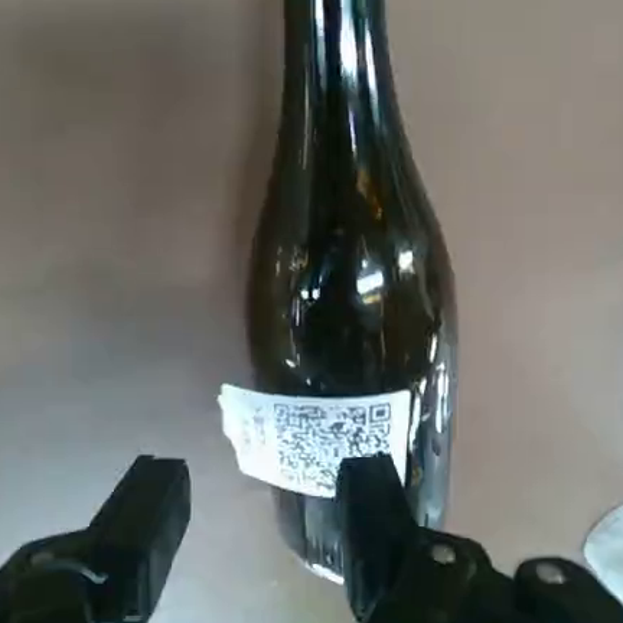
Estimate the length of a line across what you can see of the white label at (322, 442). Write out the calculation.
True size ≈ 6.9 cm
Edges: (228, 439), (405, 445)
Size in the image = √((405 − 228)² + (445 − 439)²) = 177 px
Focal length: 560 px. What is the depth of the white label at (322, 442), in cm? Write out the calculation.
Depth = focal length × true size / size in the image = 560 × 6.9 / 177 = 21.8 cm
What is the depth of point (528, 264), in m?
0.30
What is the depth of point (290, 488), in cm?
22.0
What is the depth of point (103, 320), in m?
0.24
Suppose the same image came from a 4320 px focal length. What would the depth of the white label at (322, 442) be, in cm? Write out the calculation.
Depth = focal length × true size / size in the image = 4320 × 6.9 / 177 = 168.4 cm
